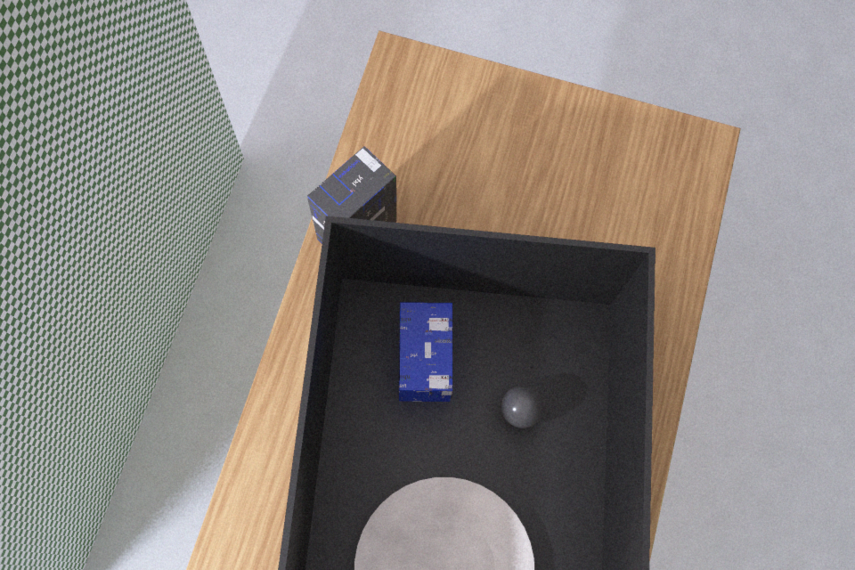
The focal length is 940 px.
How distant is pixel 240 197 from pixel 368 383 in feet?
3.138

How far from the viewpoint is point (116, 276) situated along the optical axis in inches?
63.68

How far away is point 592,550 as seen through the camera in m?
1.238

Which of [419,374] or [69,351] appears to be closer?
[419,374]

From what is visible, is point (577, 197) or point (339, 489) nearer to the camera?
point (339, 489)

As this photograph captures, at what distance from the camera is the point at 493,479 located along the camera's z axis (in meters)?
1.263

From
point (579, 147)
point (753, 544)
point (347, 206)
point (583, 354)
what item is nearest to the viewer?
point (347, 206)

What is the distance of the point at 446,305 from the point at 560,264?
163 millimetres

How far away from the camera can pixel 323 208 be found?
3.958 feet

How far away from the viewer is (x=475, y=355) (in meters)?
1.314

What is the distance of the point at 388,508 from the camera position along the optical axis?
1.231 m

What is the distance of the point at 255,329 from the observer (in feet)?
6.676

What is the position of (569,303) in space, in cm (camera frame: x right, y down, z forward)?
(20.2, 2.6, 134.1)

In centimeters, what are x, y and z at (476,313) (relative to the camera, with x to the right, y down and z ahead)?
(6.9, 4.0, 133.3)

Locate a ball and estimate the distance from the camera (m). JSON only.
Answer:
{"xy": [522, 406], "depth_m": 1.237}

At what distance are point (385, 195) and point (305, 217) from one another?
89.7cm

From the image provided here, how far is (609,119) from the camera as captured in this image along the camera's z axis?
143.6 cm

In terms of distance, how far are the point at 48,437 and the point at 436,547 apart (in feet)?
2.301
